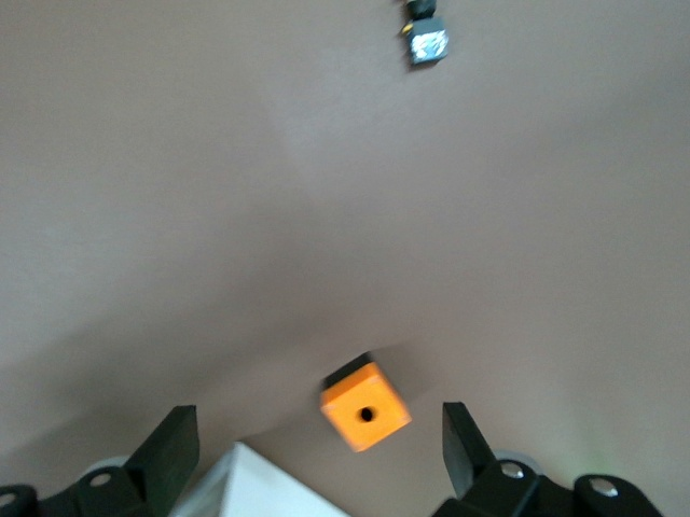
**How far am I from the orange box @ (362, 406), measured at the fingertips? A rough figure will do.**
34 cm

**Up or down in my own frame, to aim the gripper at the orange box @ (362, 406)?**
down

